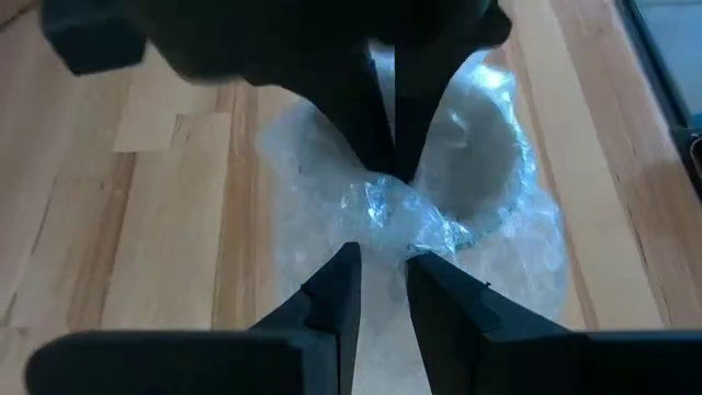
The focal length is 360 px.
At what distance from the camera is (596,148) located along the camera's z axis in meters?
0.248

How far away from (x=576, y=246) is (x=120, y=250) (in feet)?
0.972

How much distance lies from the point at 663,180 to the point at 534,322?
253 millimetres

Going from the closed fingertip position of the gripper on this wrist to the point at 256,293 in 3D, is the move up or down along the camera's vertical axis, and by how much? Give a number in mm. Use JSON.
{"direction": "down", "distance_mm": 39}

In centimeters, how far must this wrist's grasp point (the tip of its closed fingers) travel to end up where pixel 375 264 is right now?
0.7

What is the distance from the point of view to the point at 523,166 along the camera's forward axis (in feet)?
0.423

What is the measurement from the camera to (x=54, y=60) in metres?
0.301

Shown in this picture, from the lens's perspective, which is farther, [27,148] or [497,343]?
[27,148]

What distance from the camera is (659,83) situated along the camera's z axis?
0.873 ft

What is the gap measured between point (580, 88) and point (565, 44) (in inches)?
1.73

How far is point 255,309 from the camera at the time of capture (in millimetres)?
216

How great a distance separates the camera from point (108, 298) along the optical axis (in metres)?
0.222

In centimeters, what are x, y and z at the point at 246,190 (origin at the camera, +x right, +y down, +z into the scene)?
(-7.5, -0.7, 24.7)

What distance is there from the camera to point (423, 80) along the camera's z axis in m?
0.108

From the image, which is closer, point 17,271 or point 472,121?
point 472,121

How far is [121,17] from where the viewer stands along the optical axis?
94 mm

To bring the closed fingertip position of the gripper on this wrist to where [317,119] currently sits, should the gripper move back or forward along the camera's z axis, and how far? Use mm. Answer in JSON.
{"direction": "forward", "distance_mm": 35}

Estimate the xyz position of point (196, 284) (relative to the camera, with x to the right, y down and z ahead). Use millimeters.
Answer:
(-99, 53, 223)

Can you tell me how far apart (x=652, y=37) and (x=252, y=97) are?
324 mm

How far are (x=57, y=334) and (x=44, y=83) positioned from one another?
209mm

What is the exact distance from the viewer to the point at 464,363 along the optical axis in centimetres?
6.2

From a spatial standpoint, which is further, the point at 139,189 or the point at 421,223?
the point at 139,189

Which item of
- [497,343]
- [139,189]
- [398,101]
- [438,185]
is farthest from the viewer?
[139,189]

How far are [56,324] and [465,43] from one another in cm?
27.3

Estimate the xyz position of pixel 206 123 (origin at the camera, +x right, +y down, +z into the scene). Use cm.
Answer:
(-11.2, -5.9, 27.1)

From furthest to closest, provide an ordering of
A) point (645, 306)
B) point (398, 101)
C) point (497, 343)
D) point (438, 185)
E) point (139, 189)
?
point (139, 189) > point (645, 306) > point (438, 185) > point (398, 101) > point (497, 343)

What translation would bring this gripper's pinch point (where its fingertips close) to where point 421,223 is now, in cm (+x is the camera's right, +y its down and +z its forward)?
(1.2, -1.1, 0.9)
